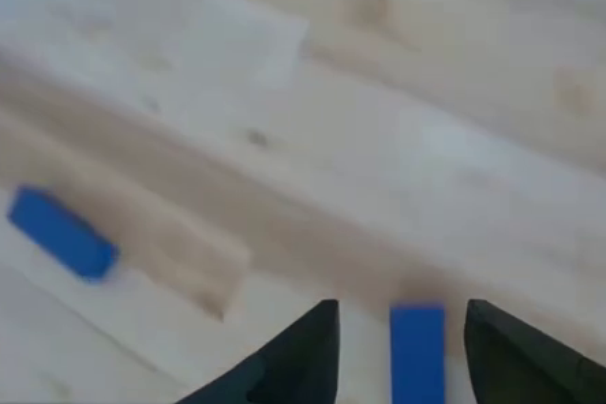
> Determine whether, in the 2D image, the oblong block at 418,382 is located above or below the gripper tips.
Below.
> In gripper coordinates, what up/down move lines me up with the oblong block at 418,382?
7.7 centimeters down.
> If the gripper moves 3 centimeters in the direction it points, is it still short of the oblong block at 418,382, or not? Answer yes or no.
Yes.
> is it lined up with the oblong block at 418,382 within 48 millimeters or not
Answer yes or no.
No.
